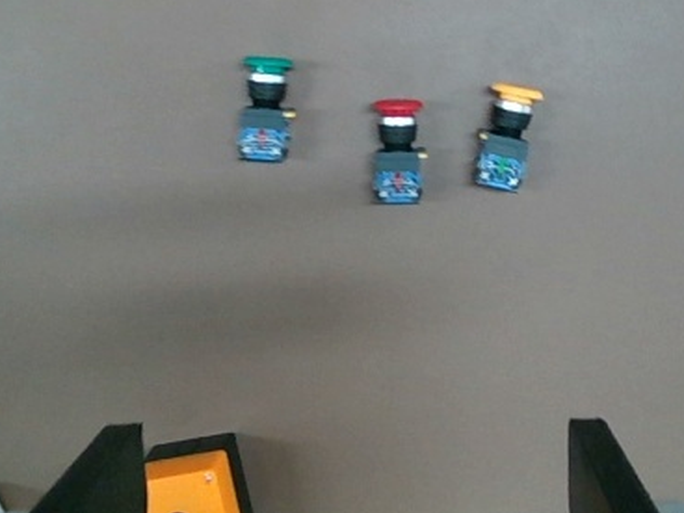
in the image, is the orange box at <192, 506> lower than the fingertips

Yes.

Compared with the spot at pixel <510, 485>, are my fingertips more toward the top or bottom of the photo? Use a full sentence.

The fingertips are nearer the top of the photo than the spot at pixel <510, 485>.

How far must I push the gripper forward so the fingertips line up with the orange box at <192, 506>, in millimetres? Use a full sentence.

Depth-wise, along the approach, the orange box at <192, 506> lies in front of the fingers by 345 mm.

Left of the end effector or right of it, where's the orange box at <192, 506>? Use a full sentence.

To bring the tool in line with the orange box at <192, 506>, nudge it left.

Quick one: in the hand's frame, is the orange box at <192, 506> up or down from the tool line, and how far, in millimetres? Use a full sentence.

In gripper coordinates, the vertical correction needed to align with the orange box at <192, 506> is 230 mm down.

